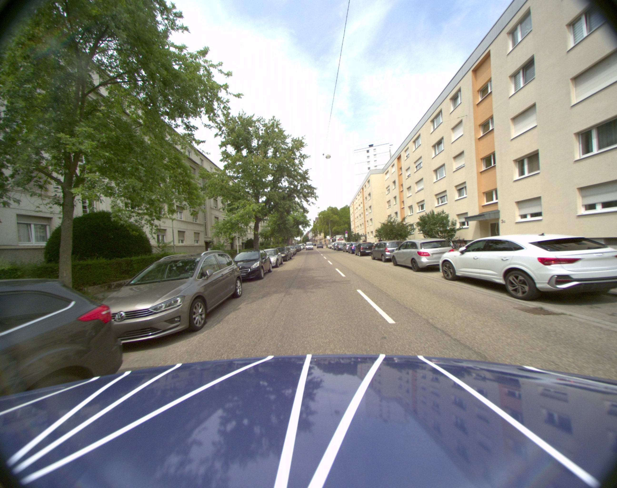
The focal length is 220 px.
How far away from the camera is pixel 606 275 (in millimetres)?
4339

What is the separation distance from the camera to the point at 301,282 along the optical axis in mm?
9402

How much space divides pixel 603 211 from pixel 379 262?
11.1 metres

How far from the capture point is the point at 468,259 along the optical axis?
22.8 ft

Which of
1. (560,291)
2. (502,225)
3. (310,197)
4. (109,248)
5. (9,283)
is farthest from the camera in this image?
(310,197)

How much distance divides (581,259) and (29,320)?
332 inches

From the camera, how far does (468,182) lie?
1897cm

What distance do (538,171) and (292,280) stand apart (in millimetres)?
16203

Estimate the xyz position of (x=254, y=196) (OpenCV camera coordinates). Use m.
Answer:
(-7.61, -6.76, 29.67)

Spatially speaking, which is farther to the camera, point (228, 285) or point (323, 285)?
point (323, 285)

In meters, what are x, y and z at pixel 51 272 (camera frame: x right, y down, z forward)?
(-8.26, 0.83, 6.91)

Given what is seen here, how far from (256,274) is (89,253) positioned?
779cm

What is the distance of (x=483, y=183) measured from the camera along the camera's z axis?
17.6 meters

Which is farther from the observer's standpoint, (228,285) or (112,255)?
(112,255)

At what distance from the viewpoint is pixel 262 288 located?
8.79 meters

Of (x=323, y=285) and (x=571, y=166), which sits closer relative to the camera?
(x=323, y=285)

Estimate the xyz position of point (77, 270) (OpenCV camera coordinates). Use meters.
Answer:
(-8.27, 0.86, 7.71)

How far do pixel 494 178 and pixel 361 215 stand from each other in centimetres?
4270

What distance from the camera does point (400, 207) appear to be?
36.1 meters

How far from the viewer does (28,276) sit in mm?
6342

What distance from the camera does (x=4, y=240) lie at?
432 inches

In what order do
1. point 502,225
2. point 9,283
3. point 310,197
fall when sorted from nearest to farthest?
point 9,283 < point 502,225 < point 310,197

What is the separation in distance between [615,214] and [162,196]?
18.8 m
